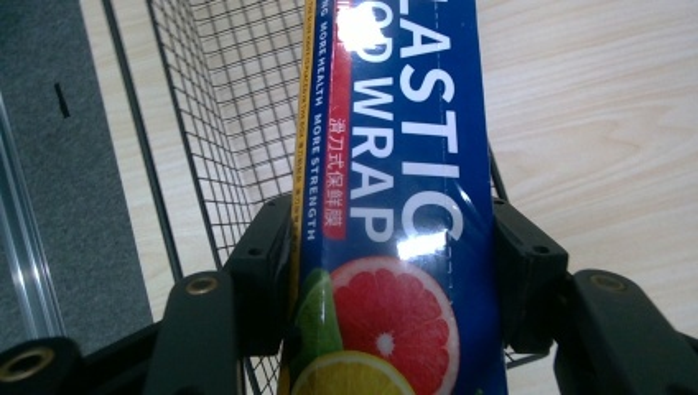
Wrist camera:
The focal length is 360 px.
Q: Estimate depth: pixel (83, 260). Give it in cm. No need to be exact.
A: 90 centimetres
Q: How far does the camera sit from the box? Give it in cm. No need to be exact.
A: 8 centimetres
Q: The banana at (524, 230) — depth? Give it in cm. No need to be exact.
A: I can't see the banana here.
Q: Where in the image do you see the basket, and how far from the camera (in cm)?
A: (229, 106), 26 centimetres
